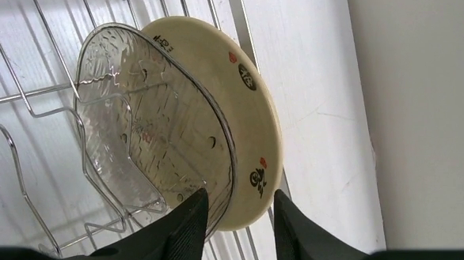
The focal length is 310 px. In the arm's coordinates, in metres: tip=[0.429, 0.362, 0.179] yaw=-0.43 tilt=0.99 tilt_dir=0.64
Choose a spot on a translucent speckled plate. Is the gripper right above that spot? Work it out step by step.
Translucent speckled plate: pixel (159, 138)
Spot straight below the gripper: (156, 173)
Offset right in the image ≈ -0.003 m
Offset up in the image ≈ 0.027 m
Image right, in the arm's axes = (cos(yaw), sin(yaw)) = (cos(-0.43), sin(-0.43)) = (0.909, -0.417)
Image up, in the arm's axes = (-sin(yaw), cos(yaw)) = (0.417, 0.909)
Move = offset right · image right + offset up · image up = -0.003 · (0.909, -0.417) + 0.027 · (0.417, 0.909) = (0.009, 0.026) m
Goal = tip + move = (0.429, 0.362) + (0.009, 0.026) = (0.438, 0.388) m
Distance to move = √(0.009² + 0.026²) = 0.028 m
Lined up (within 0.02 m)? 0.028 ≥ 0.02, so no
